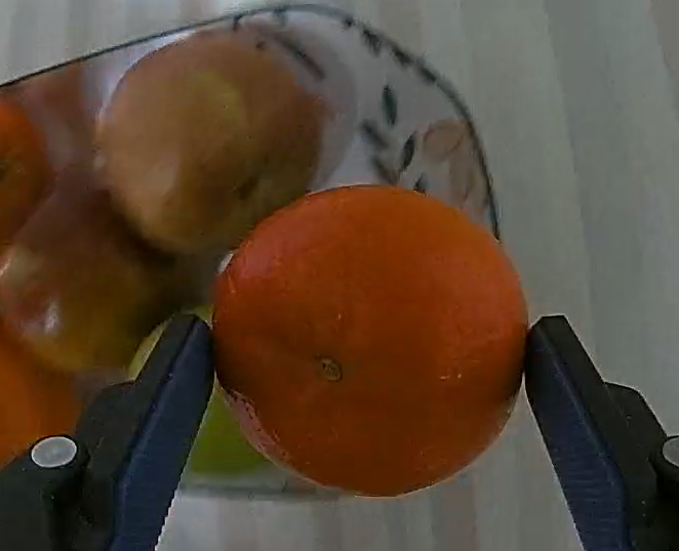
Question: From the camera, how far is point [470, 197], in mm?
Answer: roughly 178 mm

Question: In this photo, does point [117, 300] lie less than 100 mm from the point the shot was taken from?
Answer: no

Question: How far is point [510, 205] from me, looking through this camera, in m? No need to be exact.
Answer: roughly 0.20 m

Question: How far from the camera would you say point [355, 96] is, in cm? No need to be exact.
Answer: roughly 20 cm

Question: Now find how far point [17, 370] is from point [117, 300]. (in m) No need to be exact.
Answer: roughly 0.05 m

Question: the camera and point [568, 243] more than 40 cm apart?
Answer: no

